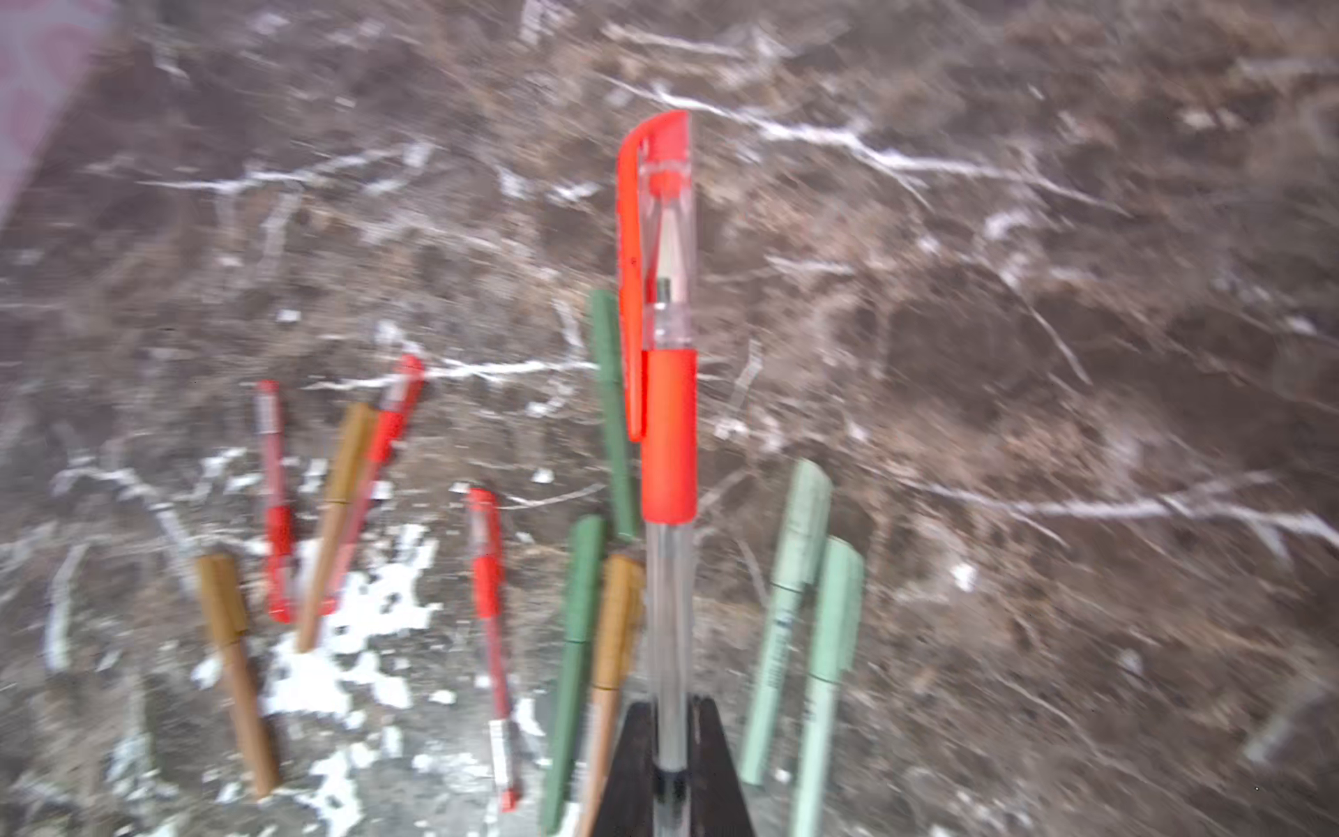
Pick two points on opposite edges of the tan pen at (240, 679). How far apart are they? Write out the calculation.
True size: about 13.4 cm
Opposite edges: (211, 555), (267, 796)
Size in pixels = sqrt((267 - 211)^2 + (796 - 555)^2) = 247 px
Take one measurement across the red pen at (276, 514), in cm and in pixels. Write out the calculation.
True size: about 15.1 cm
Opposite edges: (267, 380), (284, 623)
Size in pixels = sqrt((284 - 267)^2 + (623 - 380)^2) = 244 px
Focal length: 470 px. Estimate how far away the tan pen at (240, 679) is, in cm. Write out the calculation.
Distance = focal length * true size / size in pixels = 470 * 13.4 / 247 = 25.5 cm
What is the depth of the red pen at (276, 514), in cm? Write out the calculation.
Distance = focal length * true size / size in pixels = 470 * 15.1 / 244 = 29.1 cm
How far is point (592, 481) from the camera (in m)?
0.26
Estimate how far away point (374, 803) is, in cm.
24.5
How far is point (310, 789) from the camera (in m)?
0.25
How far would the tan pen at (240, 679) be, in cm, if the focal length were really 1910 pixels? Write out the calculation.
Distance = focal length * true size / size in pixels = 1910 * 13.4 / 247 = 103.6 cm
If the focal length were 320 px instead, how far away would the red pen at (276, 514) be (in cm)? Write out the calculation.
Distance = focal length * true size / size in pixels = 320 * 15.1 / 244 = 19.8 cm
